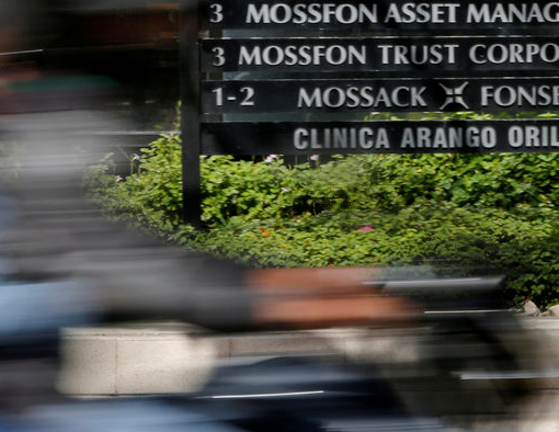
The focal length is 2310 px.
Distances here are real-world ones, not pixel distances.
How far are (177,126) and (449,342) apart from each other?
12526 mm

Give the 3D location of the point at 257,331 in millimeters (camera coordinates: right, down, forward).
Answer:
(-47, 241, 4807)

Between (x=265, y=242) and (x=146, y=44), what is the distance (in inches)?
291

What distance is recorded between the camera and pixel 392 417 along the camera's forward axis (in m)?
4.69

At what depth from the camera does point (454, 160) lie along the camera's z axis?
15.0 metres

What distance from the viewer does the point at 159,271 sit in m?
4.88

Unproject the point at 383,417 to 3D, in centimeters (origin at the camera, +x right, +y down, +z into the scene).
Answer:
(21, 41, 469)

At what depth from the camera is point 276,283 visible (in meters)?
5.00

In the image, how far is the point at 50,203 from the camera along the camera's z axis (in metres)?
4.59

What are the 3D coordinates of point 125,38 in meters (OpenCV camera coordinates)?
(-0.33, -0.38, 5.01)

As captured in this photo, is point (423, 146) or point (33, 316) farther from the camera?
point (423, 146)

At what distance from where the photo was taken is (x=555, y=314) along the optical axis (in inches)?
437

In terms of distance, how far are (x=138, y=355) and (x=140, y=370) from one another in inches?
3.5

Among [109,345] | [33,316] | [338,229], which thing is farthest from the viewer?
[338,229]

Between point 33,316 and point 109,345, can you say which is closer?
point 33,316

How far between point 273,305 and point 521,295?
6840 mm

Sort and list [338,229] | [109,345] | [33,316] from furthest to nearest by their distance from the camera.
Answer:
[338,229] → [109,345] → [33,316]

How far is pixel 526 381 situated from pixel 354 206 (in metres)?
9.87

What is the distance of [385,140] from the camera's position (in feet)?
44.0

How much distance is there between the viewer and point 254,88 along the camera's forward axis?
13413 mm

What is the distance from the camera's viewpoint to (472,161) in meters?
14.9

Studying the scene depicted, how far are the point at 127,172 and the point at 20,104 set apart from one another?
38.9 feet

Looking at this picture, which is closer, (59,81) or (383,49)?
(59,81)
